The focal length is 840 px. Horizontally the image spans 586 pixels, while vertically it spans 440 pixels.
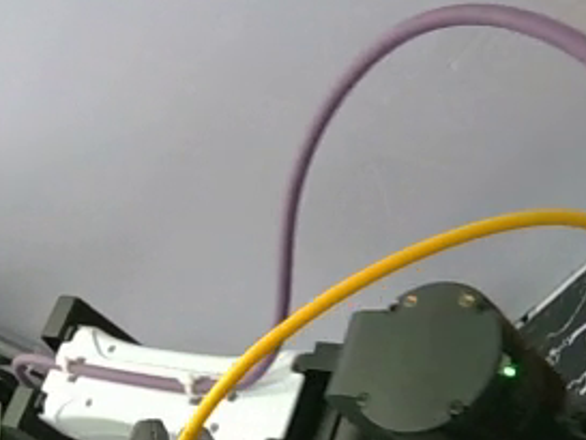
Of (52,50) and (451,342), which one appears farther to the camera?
(52,50)

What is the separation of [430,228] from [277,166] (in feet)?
0.554

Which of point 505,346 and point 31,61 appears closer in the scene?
point 505,346

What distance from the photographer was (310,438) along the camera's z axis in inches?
15.15

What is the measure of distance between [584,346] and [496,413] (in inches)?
21.69

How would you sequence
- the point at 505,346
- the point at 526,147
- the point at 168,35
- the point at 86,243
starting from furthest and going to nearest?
1. the point at 86,243
2. the point at 526,147
3. the point at 168,35
4. the point at 505,346

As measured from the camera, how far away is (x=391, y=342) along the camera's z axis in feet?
0.972

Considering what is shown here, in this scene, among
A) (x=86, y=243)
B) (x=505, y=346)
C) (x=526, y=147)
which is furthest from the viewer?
(x=86, y=243)

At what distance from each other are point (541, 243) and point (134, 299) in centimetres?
43.3

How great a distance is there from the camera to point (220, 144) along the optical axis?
0.833m

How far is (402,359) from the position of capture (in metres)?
0.290

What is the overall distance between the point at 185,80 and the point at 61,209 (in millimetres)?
198

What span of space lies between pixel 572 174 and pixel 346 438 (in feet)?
1.838

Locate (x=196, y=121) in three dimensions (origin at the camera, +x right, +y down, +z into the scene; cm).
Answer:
(-9.4, -9.4, 82.0)

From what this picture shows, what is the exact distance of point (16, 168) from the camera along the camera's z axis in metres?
0.842

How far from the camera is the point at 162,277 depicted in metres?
0.914

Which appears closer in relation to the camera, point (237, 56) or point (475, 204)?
point (237, 56)

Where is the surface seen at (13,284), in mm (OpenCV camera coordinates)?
(-315, 71, 920)

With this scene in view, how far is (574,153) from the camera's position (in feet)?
2.735

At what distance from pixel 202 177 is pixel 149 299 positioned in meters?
0.169

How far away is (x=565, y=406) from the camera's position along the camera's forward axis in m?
0.305

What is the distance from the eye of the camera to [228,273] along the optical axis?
91.2cm

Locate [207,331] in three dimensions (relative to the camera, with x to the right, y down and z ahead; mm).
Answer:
(-98, 128, 953)
